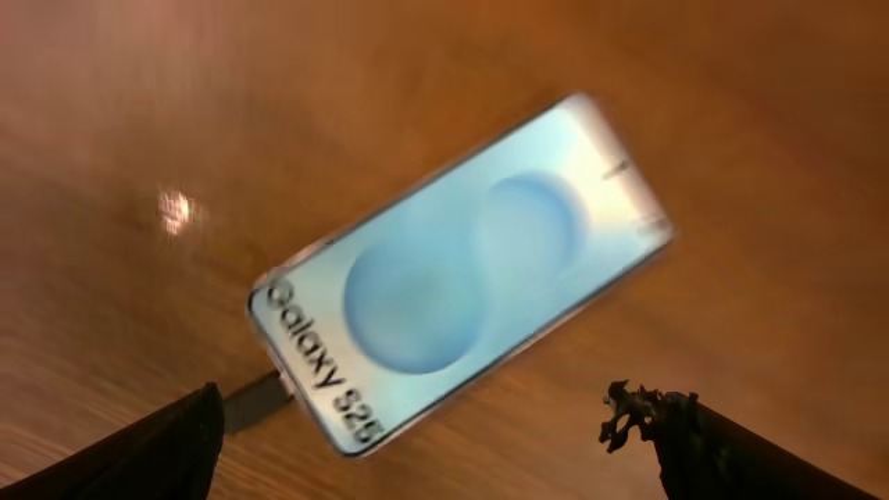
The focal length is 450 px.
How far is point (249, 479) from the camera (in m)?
0.16
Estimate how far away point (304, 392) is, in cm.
15.2
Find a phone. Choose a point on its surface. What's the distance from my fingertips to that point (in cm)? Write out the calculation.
Where the fingertips would meet: pixel (439, 414), depth ≈ 9.5 cm
Phone: pixel (459, 271), depth ≈ 16.3 cm
Forward = object depth - fingertip depth = 16.3 - 9.5 = 6.8 cm
Right of the fingertips ≈ 0.7 cm
Down from the fingertips ≈ -2.7 cm
Total distance = sqrt(forward^2 + right^2 + down^2) = sqrt(6.8^2 + 0.7^2 + (-2.7)^2) = 7.3 cm
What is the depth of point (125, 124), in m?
0.16
